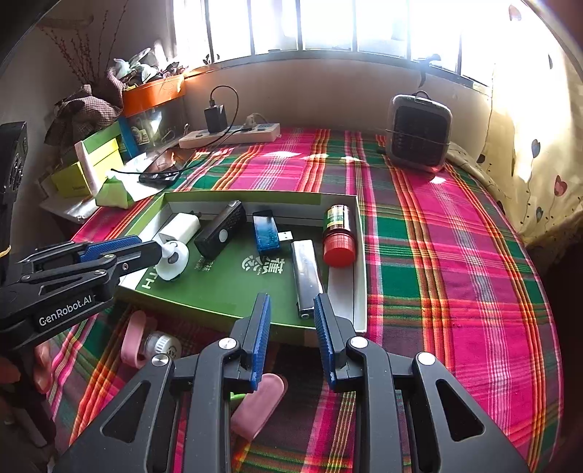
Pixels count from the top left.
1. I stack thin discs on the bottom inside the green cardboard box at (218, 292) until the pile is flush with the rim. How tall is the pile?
approximately 3.3cm
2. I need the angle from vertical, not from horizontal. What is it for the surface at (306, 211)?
approximately 14°
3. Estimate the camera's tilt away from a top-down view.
approximately 47°
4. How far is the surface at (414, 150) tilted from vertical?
approximately 5°
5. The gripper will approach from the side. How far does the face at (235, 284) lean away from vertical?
approximately 88°
